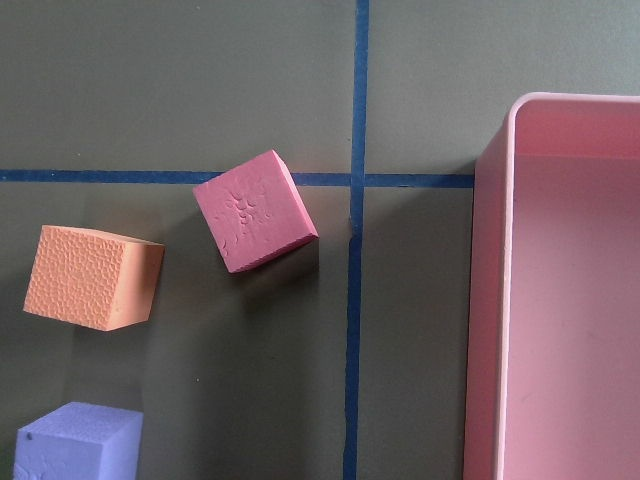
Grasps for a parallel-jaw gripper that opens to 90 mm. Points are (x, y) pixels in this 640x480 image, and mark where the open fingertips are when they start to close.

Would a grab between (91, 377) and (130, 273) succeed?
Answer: No

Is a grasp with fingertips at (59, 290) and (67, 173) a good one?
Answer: No

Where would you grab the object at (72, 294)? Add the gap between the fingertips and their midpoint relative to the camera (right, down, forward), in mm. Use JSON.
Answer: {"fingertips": [[85, 331], [112, 219]], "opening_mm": 83, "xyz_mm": [-162, 27, 336]}

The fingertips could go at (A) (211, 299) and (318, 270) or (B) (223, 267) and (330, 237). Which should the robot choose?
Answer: B

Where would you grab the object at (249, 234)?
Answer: [[210, 239], [312, 190]]

